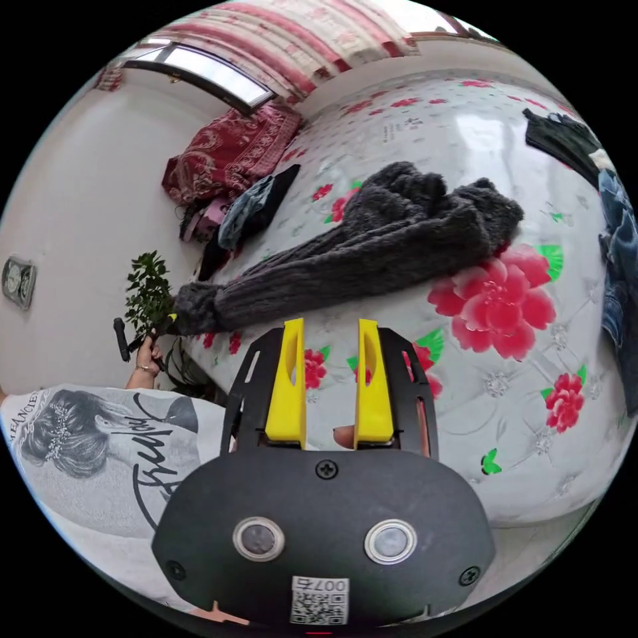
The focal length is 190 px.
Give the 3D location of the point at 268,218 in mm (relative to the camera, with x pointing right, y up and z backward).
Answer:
(-192, 393, -605)

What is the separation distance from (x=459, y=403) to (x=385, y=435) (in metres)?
0.20

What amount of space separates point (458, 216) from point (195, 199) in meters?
1.30

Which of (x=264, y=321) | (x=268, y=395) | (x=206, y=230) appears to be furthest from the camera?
(x=206, y=230)

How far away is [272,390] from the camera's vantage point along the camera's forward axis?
74 millimetres

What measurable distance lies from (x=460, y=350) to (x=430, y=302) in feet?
0.26

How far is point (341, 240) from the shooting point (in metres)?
0.31

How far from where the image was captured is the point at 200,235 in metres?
1.00

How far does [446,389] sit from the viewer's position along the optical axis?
0.20 metres

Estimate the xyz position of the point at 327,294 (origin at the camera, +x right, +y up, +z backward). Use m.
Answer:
(0.012, 0.055, -0.330)

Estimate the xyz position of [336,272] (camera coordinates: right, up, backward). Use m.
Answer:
(0.025, 0.085, -0.294)

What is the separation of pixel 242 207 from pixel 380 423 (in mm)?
709

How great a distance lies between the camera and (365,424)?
0.201ft

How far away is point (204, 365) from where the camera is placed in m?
0.69

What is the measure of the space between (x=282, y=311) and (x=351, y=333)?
16.6 centimetres

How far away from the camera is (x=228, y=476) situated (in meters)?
0.04

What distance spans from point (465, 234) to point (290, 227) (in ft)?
1.65

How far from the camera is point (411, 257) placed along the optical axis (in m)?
0.23

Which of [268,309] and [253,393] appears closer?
[253,393]

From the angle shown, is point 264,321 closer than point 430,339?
No

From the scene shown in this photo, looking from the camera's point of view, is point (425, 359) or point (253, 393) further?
point (425, 359)

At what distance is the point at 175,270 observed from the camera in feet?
3.40

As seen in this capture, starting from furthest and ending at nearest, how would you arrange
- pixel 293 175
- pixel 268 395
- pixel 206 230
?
pixel 206 230 > pixel 293 175 > pixel 268 395
